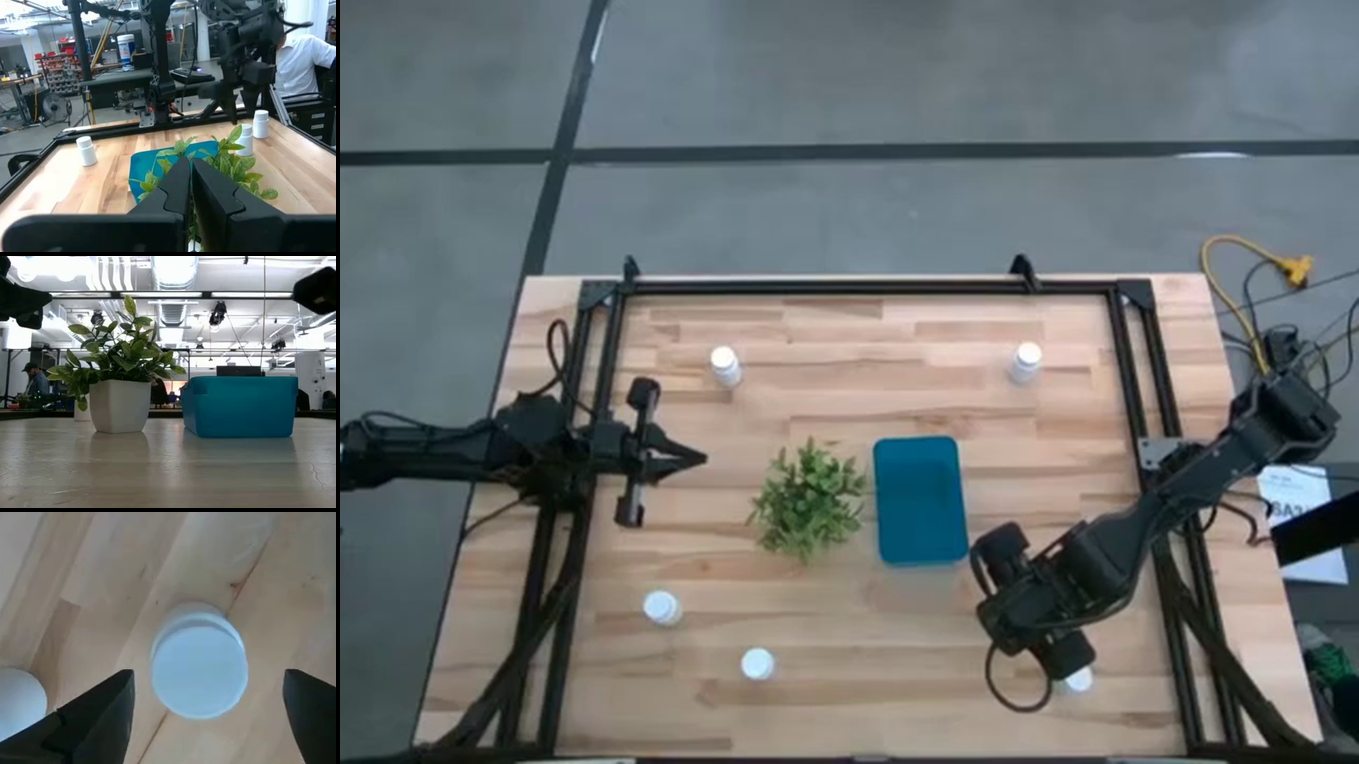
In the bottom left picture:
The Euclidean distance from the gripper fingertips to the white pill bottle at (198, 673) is 0.8cm.
